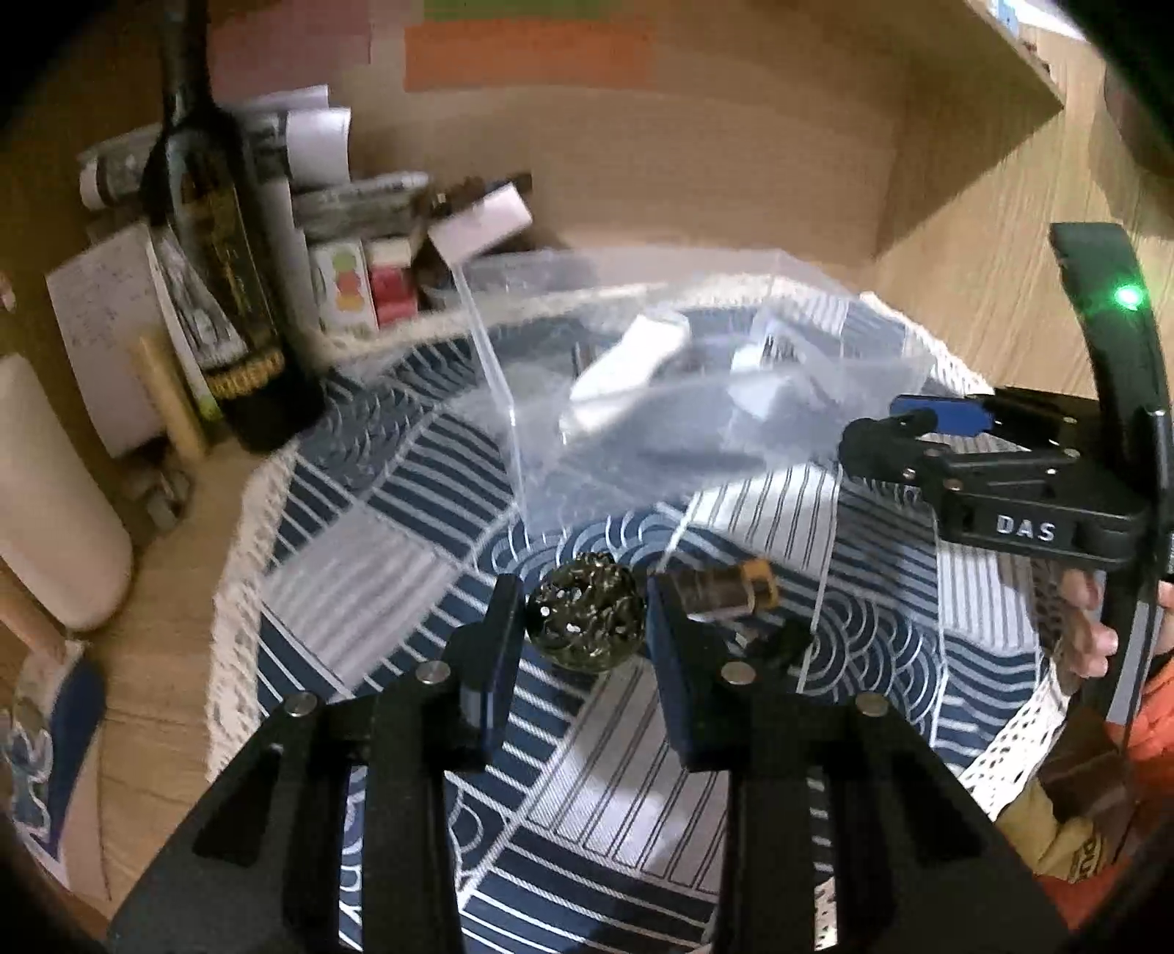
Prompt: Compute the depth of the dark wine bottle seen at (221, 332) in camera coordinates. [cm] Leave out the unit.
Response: 17.1

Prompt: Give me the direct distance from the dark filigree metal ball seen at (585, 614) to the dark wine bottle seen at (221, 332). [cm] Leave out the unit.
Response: 23.0

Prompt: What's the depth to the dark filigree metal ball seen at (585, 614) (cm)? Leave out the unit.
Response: 12.1

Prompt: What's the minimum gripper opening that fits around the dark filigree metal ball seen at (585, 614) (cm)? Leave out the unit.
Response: 3.4

